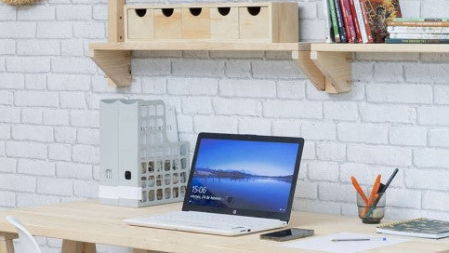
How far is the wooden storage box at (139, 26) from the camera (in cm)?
385.2
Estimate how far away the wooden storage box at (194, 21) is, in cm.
368.8
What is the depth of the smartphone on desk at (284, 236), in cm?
315.8
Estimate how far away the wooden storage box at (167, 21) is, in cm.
376.2
